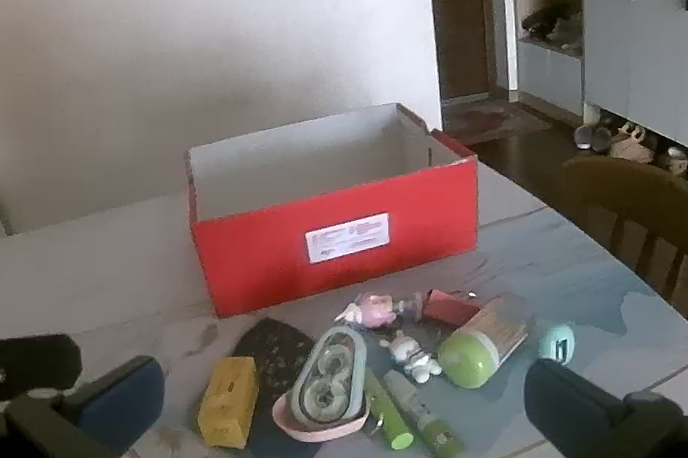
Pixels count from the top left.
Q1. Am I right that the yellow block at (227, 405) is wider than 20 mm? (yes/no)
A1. Yes.

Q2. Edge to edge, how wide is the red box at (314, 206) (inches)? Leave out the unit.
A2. 11.0

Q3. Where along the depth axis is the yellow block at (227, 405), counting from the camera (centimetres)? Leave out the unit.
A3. 39.5

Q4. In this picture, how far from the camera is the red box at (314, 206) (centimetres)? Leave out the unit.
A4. 50.4

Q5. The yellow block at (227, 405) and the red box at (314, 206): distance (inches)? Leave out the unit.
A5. 7.7

